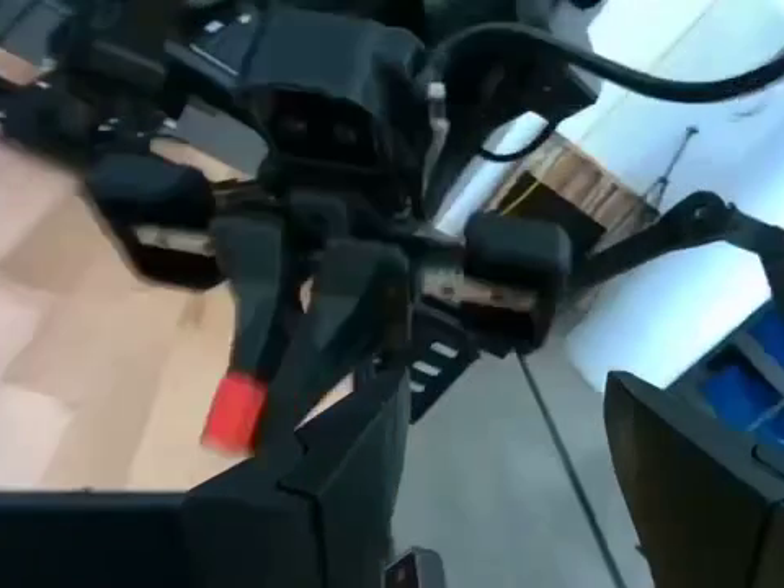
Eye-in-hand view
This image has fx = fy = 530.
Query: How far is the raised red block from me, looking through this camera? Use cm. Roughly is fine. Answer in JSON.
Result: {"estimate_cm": 17}
